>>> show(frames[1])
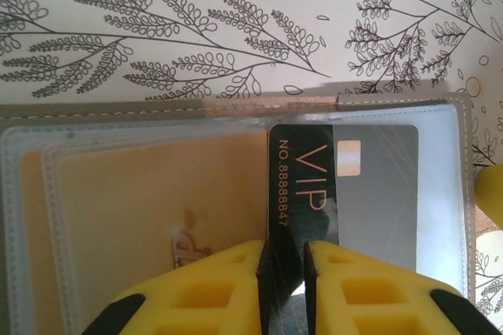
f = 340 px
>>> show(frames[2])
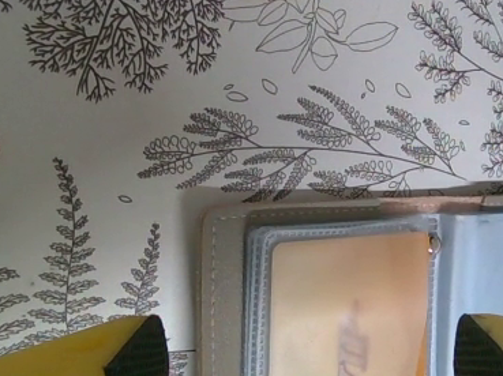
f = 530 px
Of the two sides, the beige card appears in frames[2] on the right.
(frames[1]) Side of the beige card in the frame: left.
